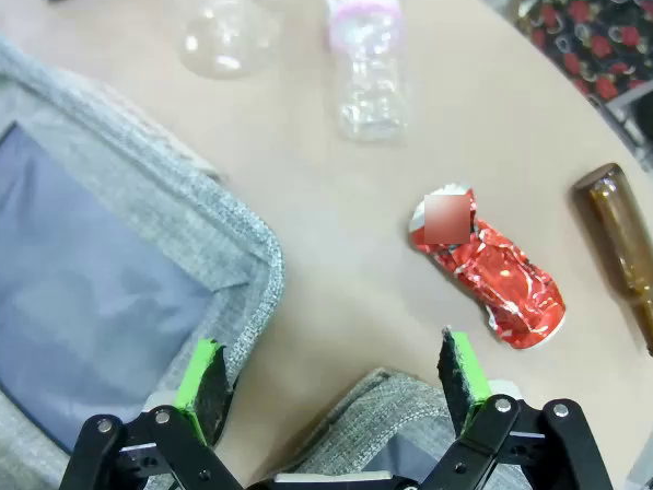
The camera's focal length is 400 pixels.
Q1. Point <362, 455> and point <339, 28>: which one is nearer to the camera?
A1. point <362, 455>

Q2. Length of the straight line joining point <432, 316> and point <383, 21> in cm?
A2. 23.9 centimetres

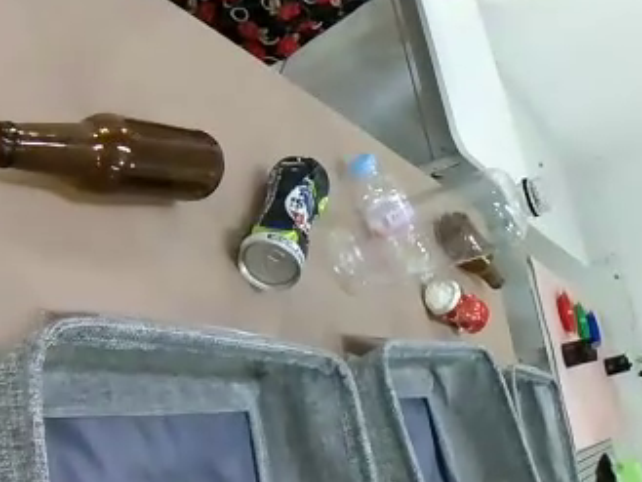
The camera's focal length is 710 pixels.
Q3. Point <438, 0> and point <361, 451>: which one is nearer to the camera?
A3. point <361, 451>

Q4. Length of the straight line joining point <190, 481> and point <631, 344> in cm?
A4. 333.0 centimetres

